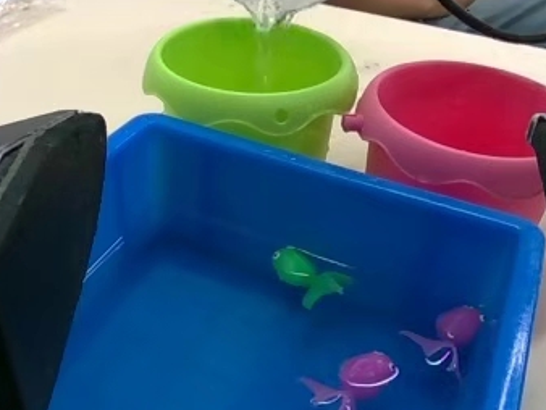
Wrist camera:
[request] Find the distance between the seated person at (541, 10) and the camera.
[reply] Roughly 101.3 centimeters.
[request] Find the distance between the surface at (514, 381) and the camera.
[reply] Roughly 18.6 centimeters.
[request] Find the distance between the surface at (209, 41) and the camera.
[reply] Roughly 37.0 centimeters.
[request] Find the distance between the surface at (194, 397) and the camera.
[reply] Roughly 26.5 centimeters.
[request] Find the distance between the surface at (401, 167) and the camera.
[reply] Roughly 29.7 centimeters.
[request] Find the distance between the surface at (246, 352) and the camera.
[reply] Roughly 28.7 centimeters.
